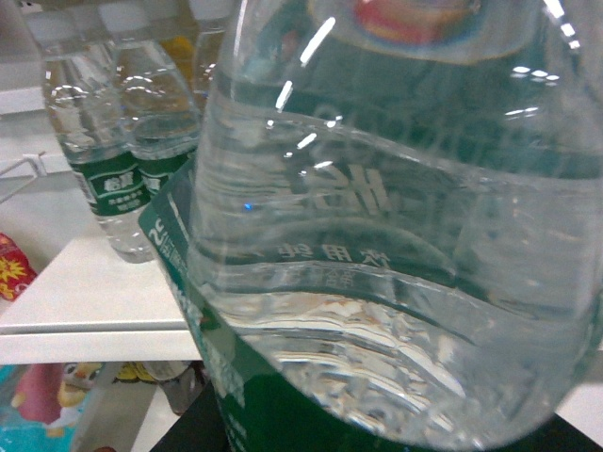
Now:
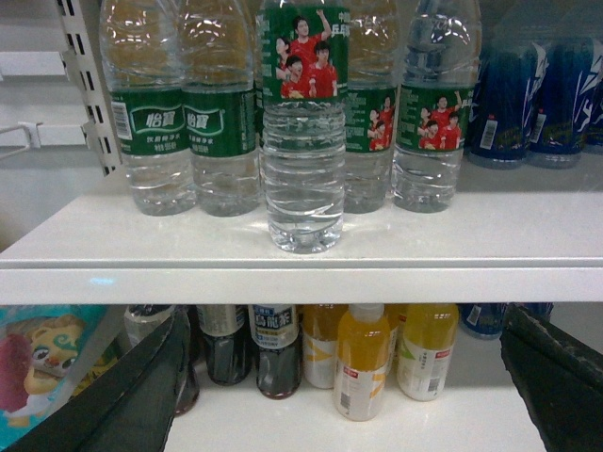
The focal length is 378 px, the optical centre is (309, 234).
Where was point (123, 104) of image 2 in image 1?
[81, 174]
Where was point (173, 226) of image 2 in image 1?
[148, 276]
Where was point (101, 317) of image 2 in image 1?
hidden
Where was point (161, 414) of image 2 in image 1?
on the gripper
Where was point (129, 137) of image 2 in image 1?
[93, 200]
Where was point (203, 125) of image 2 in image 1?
[156, 187]
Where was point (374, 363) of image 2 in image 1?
hidden
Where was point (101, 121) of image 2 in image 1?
hidden
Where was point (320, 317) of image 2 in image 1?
hidden
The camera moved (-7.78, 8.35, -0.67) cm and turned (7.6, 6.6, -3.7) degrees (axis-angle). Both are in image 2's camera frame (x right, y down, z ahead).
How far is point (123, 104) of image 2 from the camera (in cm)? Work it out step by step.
In image 1: (81, 174)
Lens distortion: small
Corrected for the turn = (81, 174) rotated by (-7.6, -6.6, 3.7) degrees = (24, 205)
Shift in y = 205 - 104 = 101 px
Pixels from centre = 205 - 234 = -29 px
Depth = (focal length · move down - pixels from centre · move ahead) / shift = (378 · 8.35 - (-29) · (-0.67)) / 101 = (3156.3 - 19.43) / 101 = 3136.87 / 101 = 31.1 cm
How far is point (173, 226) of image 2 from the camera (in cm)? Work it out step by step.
In image 1: (148, 276)
Lens distortion: small
Corrected for the turn = (148, 276) rotated by (-7.6, -6.6, 3.7) degrees = (85, 319)
Shift in y = 319 - 226 = 93 px
Pixels from centre = 319 - 234 = 85 px
Depth = (focal length · move down - pixels from centre · move ahead) / shift = (378 · 8.35 - 85 · (-0.67)) / 93 = (3156.3 - (-56.95)) / 93 = 3213.25 / 93 = 34.6 cm
